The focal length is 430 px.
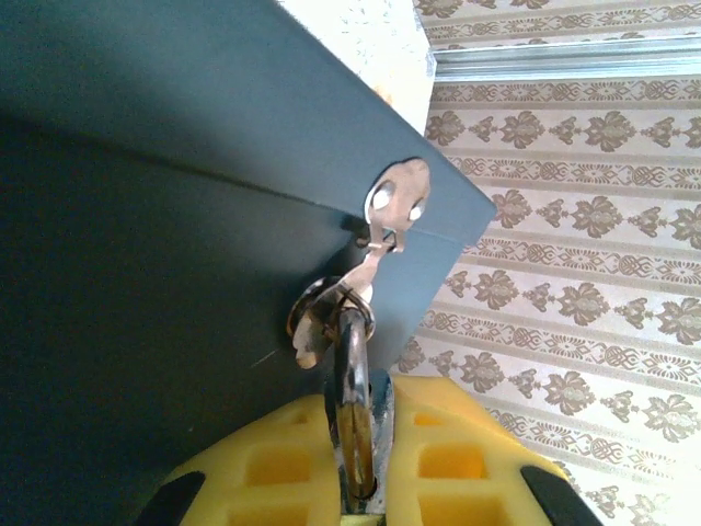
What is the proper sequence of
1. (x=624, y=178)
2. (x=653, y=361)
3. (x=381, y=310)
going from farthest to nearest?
(x=624, y=178), (x=653, y=361), (x=381, y=310)

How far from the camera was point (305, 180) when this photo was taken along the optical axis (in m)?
0.065

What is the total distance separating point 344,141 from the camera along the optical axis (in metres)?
0.068

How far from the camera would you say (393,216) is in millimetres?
88

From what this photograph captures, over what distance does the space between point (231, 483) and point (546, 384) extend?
27.97 inches

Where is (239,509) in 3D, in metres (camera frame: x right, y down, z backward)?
(-0.016, 0.034, -0.059)

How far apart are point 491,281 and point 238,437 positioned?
0.699 metres

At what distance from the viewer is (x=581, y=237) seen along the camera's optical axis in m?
0.678

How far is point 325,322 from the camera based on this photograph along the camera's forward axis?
0.083 meters

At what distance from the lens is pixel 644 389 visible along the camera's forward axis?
62.3 centimetres

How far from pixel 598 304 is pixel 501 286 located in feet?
0.483

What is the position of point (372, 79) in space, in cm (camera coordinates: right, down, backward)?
(2.3, -23.1, -53.4)

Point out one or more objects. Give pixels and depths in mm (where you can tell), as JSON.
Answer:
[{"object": "blue tin", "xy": [164, 274]}, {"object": "brass padlock", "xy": [356, 438], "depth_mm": 64}]

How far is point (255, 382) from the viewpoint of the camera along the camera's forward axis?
80 millimetres

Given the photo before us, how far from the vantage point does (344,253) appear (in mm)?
83

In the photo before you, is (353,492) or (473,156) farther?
(473,156)

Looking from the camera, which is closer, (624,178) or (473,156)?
(624,178)

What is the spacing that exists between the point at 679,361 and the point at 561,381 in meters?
0.162
